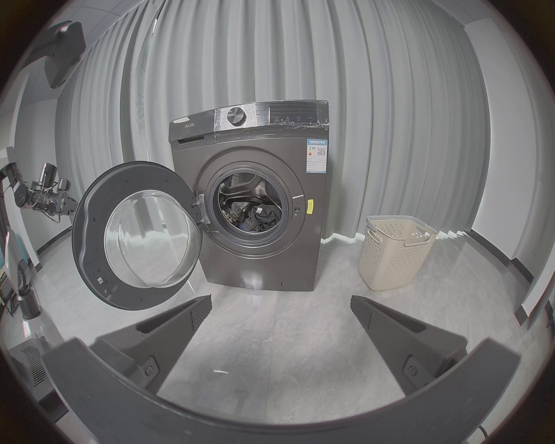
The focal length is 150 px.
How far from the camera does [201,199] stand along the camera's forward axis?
0.564m

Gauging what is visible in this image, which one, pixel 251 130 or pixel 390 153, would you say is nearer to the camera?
pixel 251 130

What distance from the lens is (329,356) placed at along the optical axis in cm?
44.1

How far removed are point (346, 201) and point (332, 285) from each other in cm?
65.7

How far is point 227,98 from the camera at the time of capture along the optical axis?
0.812m

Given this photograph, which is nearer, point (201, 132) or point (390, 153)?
point (201, 132)

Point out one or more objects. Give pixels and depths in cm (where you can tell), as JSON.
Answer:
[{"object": "drum", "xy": [252, 207]}, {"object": "machine", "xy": [272, 269], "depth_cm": 68.2}]

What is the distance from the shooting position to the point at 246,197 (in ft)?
2.808

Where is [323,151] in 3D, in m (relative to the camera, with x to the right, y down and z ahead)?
(0.148, -0.228, 0.450)

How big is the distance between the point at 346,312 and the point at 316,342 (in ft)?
0.696

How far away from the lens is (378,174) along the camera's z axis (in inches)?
37.81

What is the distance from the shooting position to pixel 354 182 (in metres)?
1.026

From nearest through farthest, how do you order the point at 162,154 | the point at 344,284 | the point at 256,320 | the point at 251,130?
the point at 251,130
the point at 256,320
the point at 344,284
the point at 162,154

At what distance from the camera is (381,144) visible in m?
0.867

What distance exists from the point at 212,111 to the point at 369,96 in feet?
3.249

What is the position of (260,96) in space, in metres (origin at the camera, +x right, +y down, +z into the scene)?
(-0.120, -0.836, 0.813)

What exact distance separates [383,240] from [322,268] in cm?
42.7

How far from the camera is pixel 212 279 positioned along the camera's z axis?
77.1 centimetres
